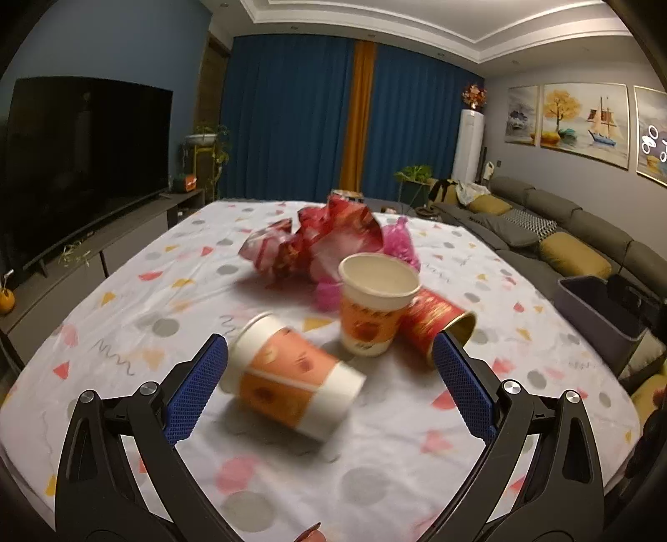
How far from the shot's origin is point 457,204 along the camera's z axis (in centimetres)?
257.4

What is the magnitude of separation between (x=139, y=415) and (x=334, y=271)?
0.26m

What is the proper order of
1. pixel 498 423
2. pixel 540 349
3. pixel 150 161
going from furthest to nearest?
pixel 150 161 → pixel 540 349 → pixel 498 423

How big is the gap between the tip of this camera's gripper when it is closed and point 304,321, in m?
0.14

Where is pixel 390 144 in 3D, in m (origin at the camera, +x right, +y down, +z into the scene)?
(0.794, -1.605, 3.047)

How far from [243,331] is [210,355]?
58mm

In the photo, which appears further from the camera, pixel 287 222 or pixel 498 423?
pixel 287 222

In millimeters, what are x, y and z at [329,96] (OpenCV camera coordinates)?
(-19, -2170, 2734)

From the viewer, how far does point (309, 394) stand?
13.2 cm

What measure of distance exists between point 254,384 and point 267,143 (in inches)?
132.69

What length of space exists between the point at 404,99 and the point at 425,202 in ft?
7.51

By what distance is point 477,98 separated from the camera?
246.0cm

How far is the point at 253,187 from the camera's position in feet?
10.52

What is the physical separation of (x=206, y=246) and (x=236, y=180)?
10.302 ft

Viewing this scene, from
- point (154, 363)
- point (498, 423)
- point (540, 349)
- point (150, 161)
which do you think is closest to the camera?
point (498, 423)

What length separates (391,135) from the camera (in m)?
2.99

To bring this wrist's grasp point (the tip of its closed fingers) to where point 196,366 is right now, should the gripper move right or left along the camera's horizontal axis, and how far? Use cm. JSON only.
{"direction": "left", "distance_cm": 5.0}

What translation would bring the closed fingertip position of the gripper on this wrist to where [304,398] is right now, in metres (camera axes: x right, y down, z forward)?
(-0.015, 0.042, 0.001)

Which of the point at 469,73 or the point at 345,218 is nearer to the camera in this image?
the point at 345,218

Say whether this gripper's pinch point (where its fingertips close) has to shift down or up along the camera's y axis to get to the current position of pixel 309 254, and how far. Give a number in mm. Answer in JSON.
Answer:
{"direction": "up", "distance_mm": 47}

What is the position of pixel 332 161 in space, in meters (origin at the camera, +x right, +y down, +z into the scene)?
(0.029, -1.360, 3.117)

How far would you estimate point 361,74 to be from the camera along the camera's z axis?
8.560 feet

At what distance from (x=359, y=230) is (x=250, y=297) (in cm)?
15.8

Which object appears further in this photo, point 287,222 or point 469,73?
point 469,73

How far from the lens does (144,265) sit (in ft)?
1.06

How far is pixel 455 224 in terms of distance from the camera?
2.09m

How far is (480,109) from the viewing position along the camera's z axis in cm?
261.6
